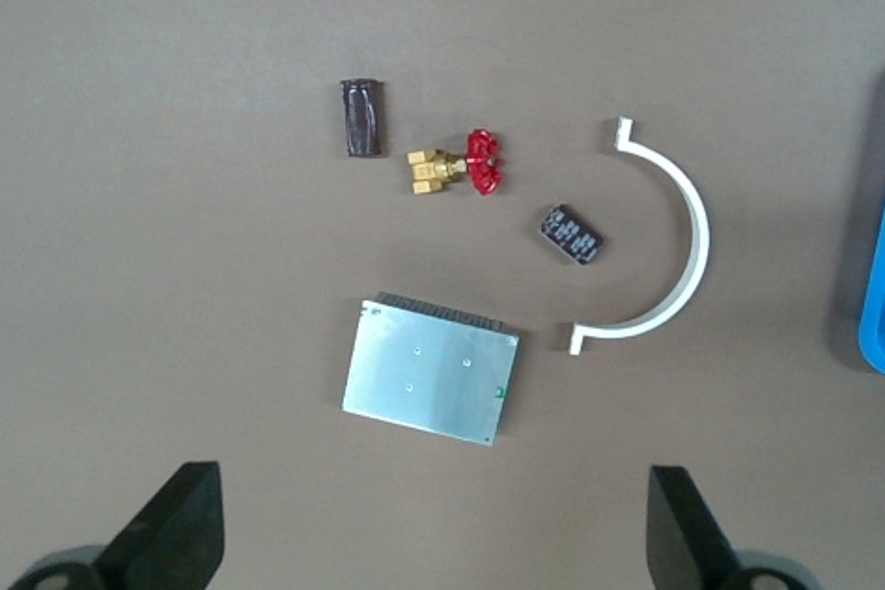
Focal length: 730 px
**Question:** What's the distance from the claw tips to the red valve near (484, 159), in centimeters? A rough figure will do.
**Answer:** 41cm

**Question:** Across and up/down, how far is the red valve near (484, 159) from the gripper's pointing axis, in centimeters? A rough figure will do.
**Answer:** right 1cm, up 8cm

